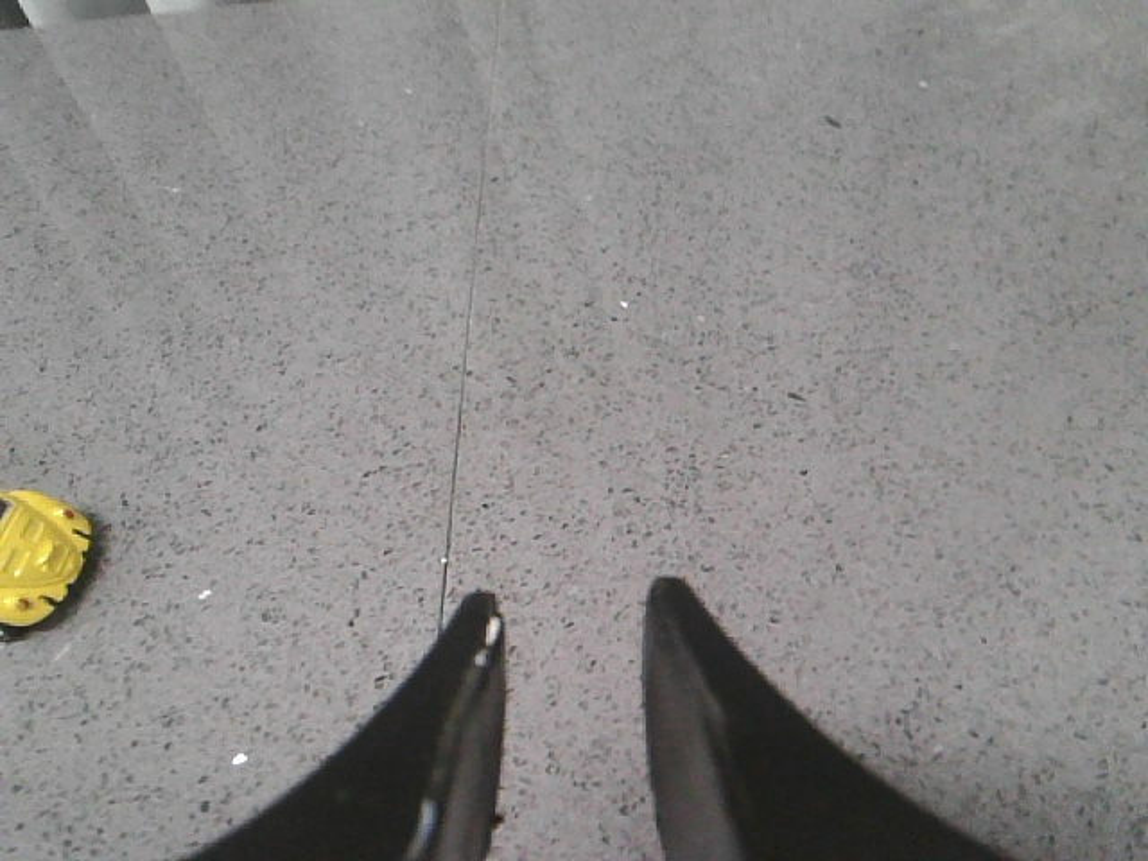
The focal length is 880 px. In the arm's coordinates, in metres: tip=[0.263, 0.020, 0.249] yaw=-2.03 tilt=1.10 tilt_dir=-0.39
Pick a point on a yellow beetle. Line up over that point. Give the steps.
Yellow beetle: at (45, 537)
Where the gripper would land: below the picture
Offset right in the picture: about -0.192 m
Offset up in the picture: about 0.111 m
Picture right, in the arm's axes = (cos(yaw), sin(yaw)) = (cos(-2.03), sin(-2.03)) = (-0.443, -0.896)
Picture up, in the arm's axes = (-sin(yaw), cos(yaw)) = (0.896, -0.443)
Move = offset right * picture right + offset up * picture up = -0.192 * (-0.443, -0.896) + 0.111 * (0.896, -0.443) = (0.185, 0.123) m
Target = tip + move = (0.263, 0.020) + (0.185, 0.123) = (0.448, 0.143) m
Distance to move = sqrt(0.185^2 + 0.123^2) = 0.222 m
Lined up before the move (within 0.02 m)? 0.222 >= 0.02, so no
